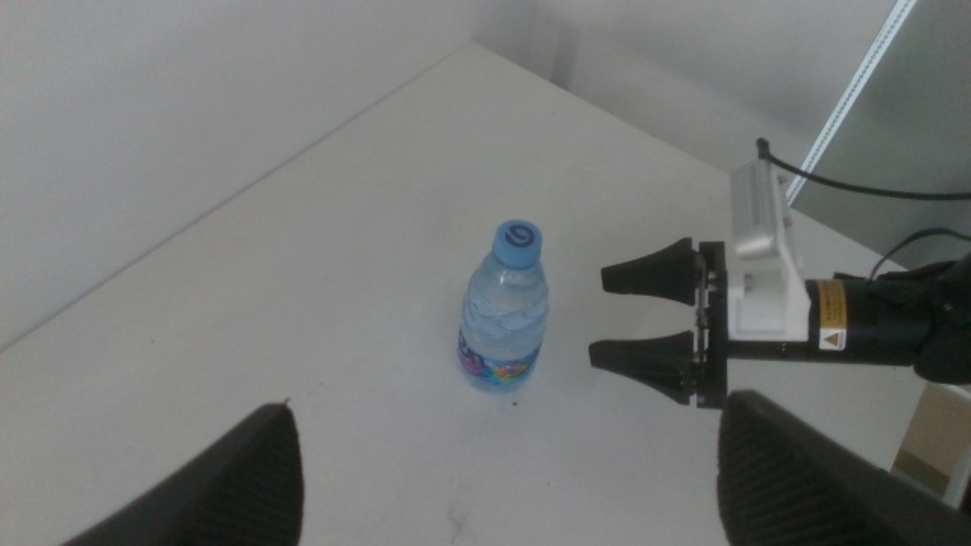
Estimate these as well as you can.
| estimated width of the bottle | 6.0 cm |
